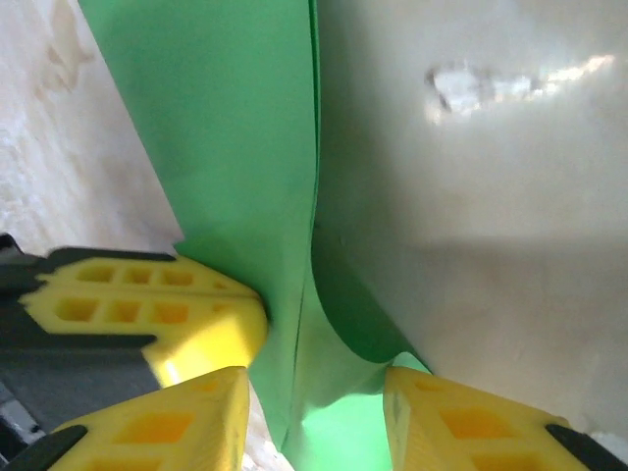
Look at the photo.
**Question:** How far in the gripper's pointing direction does the green sheet @ (x=217, y=76) lie beyond the fingertips? Reply in plain English.
**Answer:** Moving straight along its axis, the tool tip reaches the level of the green sheet @ (x=217, y=76) after 1.7 inches.

**Question:** What side-to-side motion aligns the claw with the green sheet @ (x=217, y=76)? Reply in plain English.
**Answer:** Measured sideways from the fingers, the position of the green sheet @ (x=217, y=76) is 1.0 inches left.

**Question:** From what the wrist cam shows, up or down to be dead-on the green sheet @ (x=217, y=76)? Reply in plain English.
**Answer:** As shown by the wrist cam, the gripper reaches the green sheet @ (x=217, y=76) in aim by moving up.

